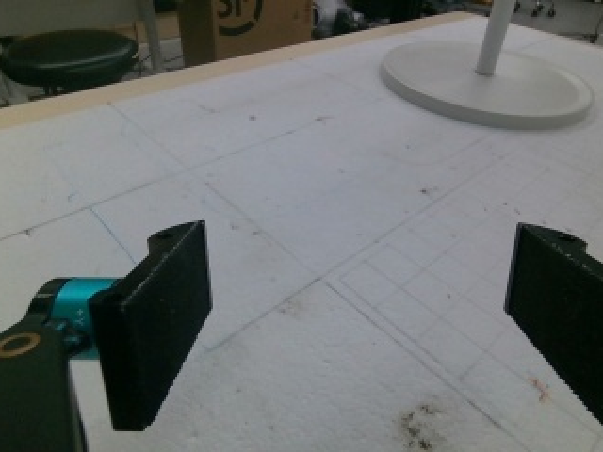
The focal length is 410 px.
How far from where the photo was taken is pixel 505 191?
0.27 meters

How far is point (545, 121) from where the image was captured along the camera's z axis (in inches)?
13.76

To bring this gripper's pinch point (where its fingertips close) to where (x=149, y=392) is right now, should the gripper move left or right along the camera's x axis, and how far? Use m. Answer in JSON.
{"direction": "left", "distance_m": 0.042}

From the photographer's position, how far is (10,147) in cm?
29.1

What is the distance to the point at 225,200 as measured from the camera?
252 millimetres

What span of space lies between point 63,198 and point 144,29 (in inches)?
77.12

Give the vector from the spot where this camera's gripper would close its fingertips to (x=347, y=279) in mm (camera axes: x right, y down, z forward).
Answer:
(9, 19, 91)

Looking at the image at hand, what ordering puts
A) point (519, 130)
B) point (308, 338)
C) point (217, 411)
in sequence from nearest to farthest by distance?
point (217, 411) → point (308, 338) → point (519, 130)

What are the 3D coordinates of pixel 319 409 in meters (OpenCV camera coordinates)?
(0.007, 0.068, 0.152)

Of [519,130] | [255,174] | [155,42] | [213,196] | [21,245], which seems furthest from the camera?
[155,42]

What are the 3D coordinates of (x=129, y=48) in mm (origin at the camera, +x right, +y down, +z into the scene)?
(-439, -454, 1056)

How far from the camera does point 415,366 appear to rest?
0.550 ft

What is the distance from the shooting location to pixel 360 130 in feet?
1.10

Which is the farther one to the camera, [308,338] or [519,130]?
[519,130]

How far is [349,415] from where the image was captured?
0.493 ft

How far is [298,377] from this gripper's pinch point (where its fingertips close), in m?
0.07

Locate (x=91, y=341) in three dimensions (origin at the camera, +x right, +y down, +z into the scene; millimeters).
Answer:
(-38, 21, 76)

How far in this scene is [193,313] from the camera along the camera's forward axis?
9.5 cm

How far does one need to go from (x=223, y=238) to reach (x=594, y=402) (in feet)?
0.60

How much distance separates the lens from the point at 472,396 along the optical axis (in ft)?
0.52

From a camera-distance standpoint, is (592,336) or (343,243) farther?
(343,243)

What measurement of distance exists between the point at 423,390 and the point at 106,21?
6.310 feet

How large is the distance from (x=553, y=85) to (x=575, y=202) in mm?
200

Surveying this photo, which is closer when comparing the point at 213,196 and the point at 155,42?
the point at 213,196

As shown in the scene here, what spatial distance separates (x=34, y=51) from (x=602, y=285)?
122.9cm

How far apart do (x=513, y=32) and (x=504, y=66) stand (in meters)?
0.26

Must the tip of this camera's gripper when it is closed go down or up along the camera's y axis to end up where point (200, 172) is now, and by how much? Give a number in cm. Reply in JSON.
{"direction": "up", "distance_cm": 4.3}
